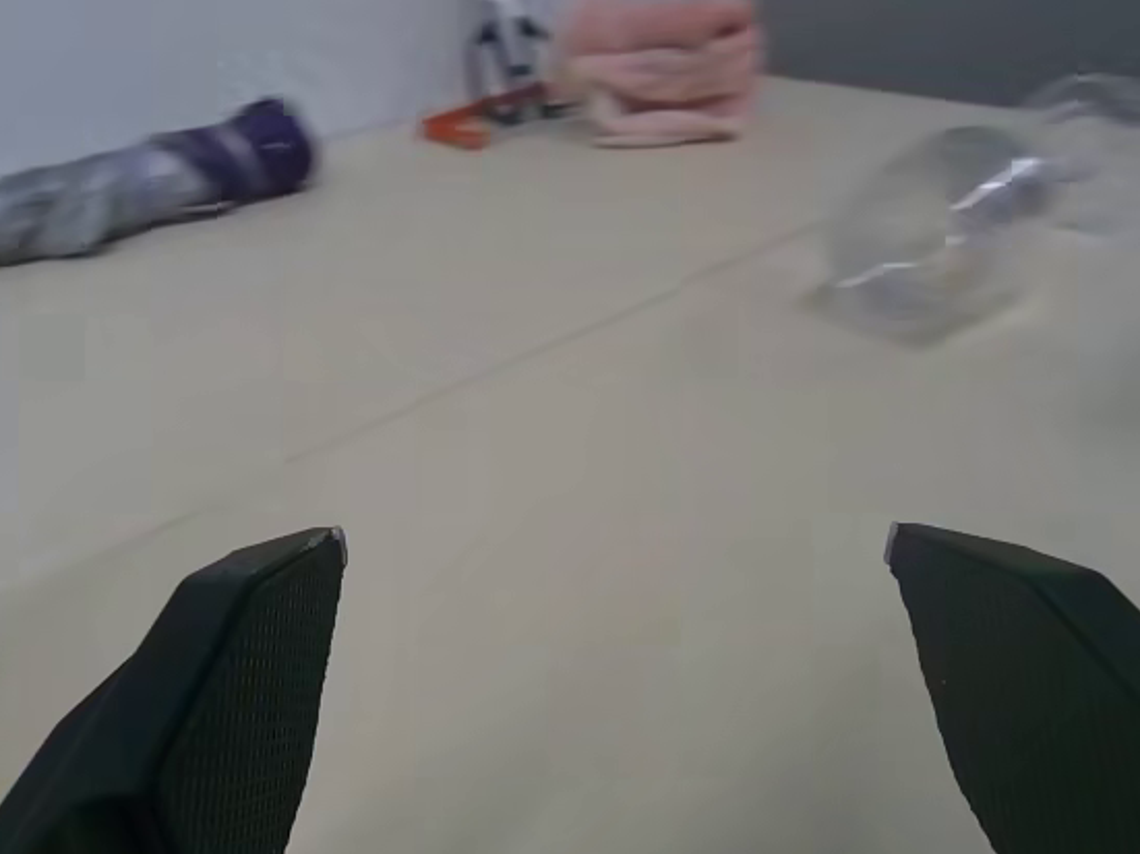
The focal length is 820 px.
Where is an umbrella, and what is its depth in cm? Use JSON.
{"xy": [92, 189], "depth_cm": 43.4}
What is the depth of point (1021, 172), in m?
0.306
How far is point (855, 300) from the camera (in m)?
0.321
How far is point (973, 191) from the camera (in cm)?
29.9
